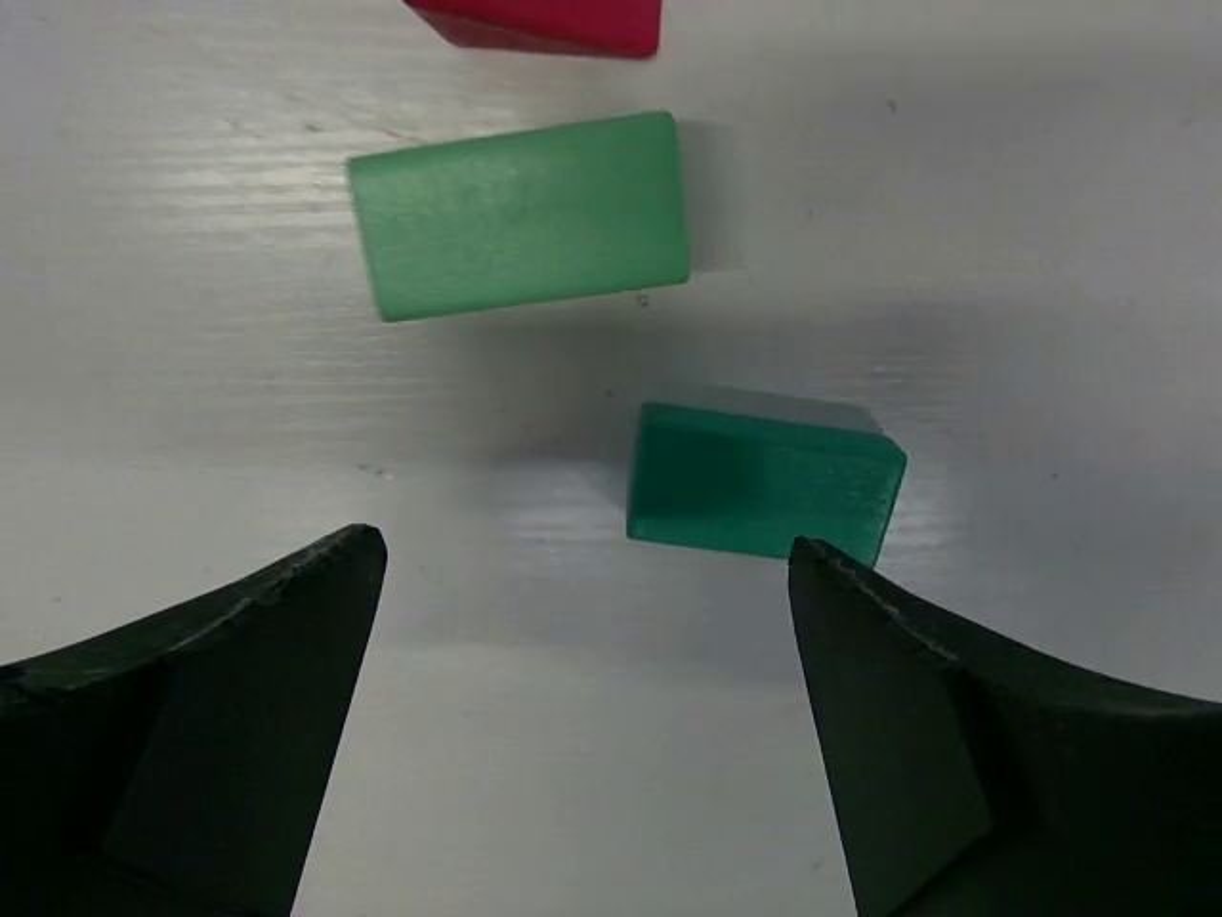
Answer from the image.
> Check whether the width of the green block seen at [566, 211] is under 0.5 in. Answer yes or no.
no
